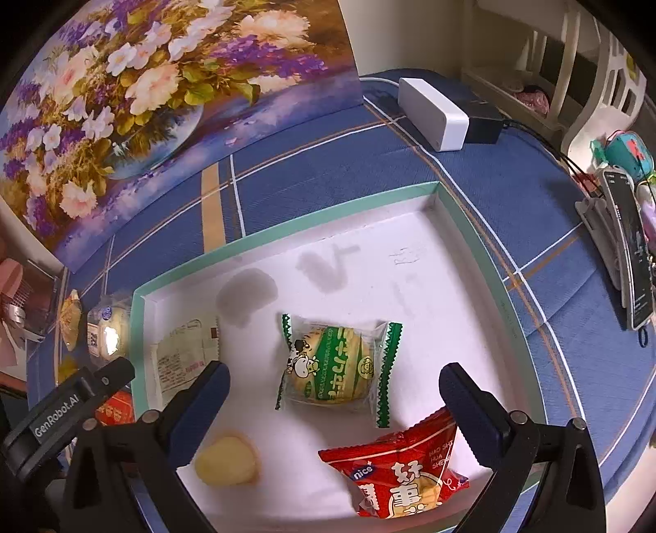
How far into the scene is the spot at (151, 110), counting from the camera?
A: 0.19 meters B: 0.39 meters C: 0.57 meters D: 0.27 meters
A

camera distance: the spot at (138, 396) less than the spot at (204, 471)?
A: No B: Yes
A

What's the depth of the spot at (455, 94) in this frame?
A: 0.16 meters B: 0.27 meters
B

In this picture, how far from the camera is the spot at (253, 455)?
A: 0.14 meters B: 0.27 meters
A

